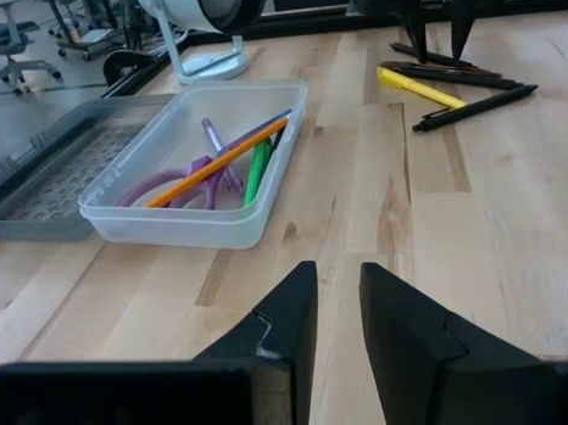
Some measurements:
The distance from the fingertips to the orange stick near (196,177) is 21 centimeters.
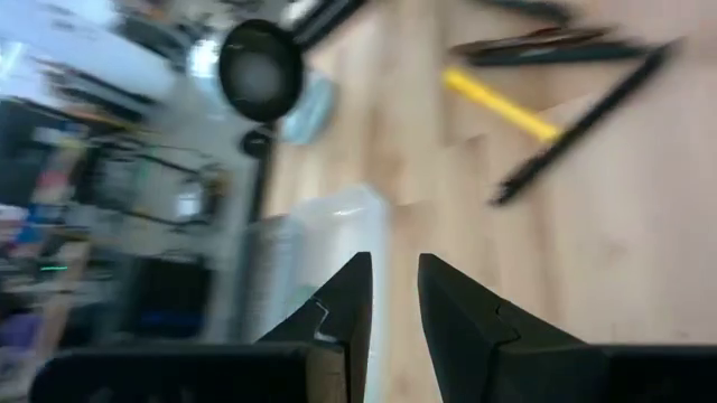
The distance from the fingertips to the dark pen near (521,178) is 19 centimeters.
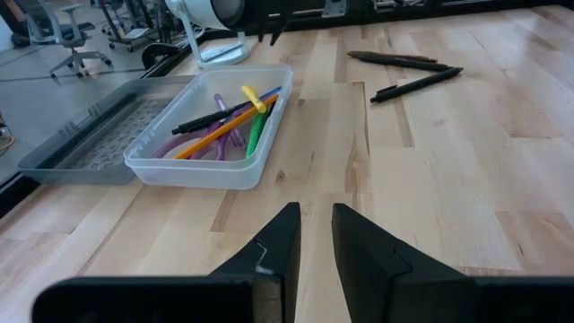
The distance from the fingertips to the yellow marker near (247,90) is 28 centimeters.
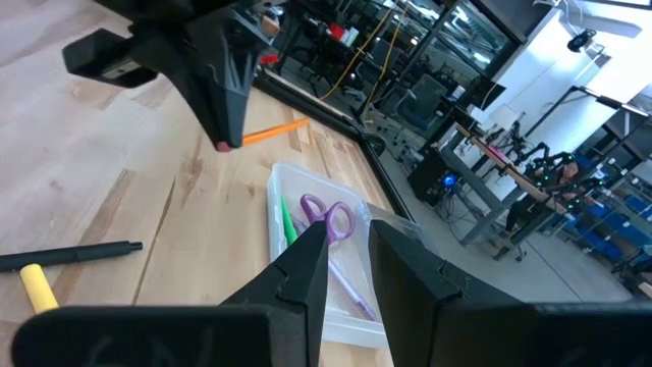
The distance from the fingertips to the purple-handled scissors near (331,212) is 30 centimeters.
